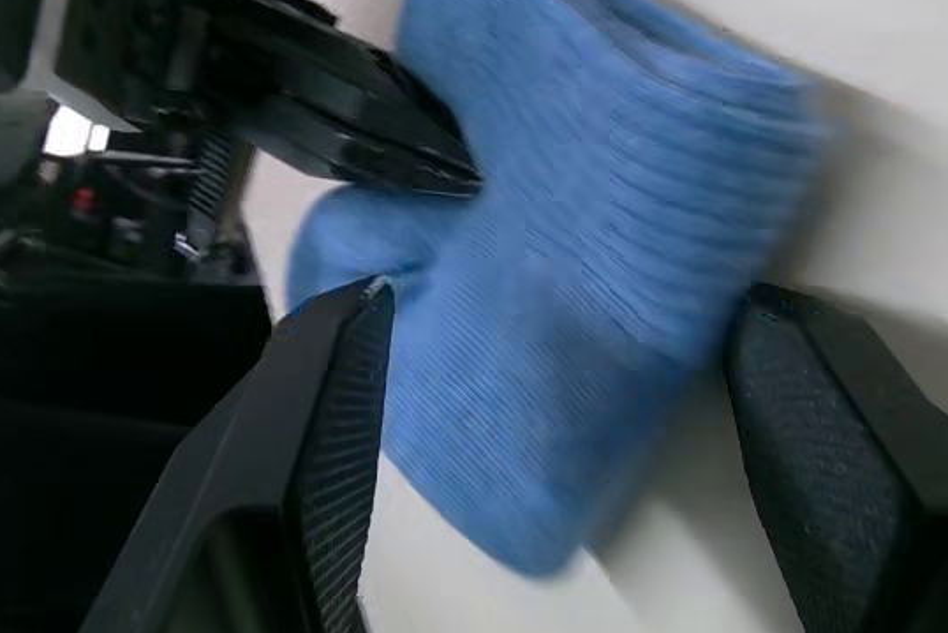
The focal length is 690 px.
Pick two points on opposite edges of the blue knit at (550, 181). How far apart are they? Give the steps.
Real size ≈ 9.4 cm
Edge pixels: (398, 466), (648, 0)
Size in the image = √((648 − 398)² + (466 − 0)²) = 529 px
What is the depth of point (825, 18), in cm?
9.2
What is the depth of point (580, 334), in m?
0.099
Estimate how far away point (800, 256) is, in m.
0.088
